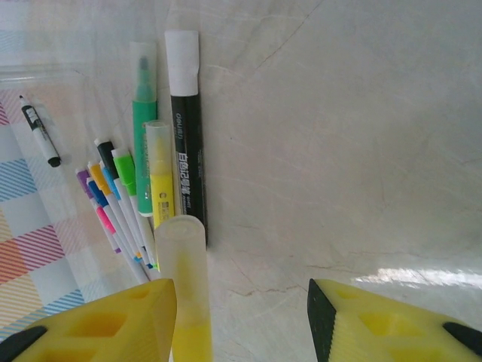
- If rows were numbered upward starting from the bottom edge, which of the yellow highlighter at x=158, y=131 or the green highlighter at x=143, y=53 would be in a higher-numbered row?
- the green highlighter
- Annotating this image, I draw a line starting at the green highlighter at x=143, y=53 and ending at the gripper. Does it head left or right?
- right
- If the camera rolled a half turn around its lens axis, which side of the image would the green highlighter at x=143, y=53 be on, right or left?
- right
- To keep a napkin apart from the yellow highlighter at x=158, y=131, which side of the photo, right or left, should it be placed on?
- right
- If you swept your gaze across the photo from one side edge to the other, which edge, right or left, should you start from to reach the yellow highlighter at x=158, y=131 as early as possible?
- left
